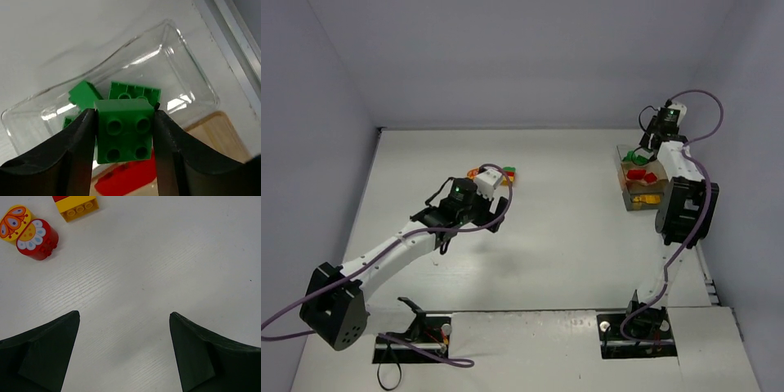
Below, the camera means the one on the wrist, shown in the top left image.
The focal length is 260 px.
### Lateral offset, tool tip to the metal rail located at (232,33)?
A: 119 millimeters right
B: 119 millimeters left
A

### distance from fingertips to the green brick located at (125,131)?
17 millimeters

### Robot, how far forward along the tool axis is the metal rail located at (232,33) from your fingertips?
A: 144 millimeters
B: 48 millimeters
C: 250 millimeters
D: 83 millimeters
A

